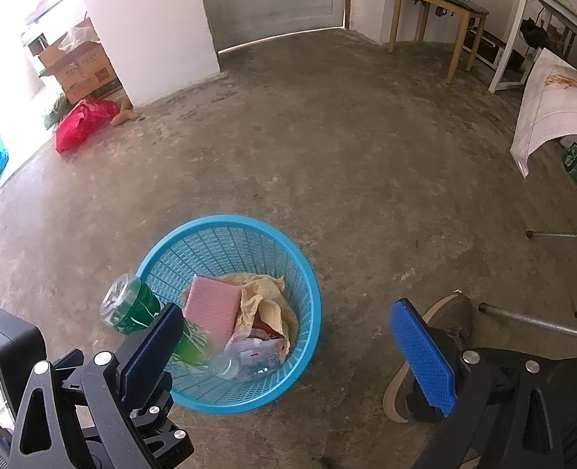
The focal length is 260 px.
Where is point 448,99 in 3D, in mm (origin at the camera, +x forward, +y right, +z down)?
(766, 629, -530)

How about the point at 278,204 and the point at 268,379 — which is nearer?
the point at 268,379

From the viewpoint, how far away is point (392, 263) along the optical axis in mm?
506

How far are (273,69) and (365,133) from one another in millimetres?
487

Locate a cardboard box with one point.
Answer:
(79, 66)

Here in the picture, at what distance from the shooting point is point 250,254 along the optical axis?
392mm

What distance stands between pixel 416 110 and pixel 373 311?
683 mm

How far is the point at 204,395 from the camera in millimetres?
258

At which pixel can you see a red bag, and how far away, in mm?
(79, 124), 687 mm

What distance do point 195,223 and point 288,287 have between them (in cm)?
16.4

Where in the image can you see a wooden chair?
[461, 42]

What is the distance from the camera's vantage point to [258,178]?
2.030 feet

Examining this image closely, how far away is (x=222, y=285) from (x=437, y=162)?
0.64 m

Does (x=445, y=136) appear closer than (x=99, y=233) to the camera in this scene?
No

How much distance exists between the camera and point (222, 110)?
0.76 meters

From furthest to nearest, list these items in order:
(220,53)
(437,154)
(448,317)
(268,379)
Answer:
(220,53), (437,154), (448,317), (268,379)

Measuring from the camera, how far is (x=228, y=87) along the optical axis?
0.82 meters

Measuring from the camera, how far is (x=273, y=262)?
37.4 centimetres

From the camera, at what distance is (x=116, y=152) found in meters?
0.71

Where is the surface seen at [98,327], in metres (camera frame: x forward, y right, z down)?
(0.466, -0.456, 0.225)
